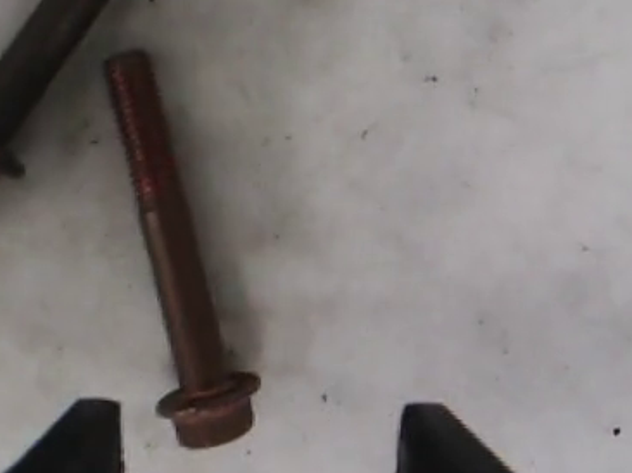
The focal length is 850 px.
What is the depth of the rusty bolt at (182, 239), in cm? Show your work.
Actual span: about 6.3 cm
Edge pixels: (163, 111), (215, 446)
Span in the image = sqrt((215 - 163)^2 + (446 - 111)^2) = 339 px
Distance = focal length * actual span / span in the image = 850 * 6.3 / 339 = 15.8 cm
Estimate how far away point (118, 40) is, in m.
0.163
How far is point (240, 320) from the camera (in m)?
0.170
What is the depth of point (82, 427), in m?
0.103
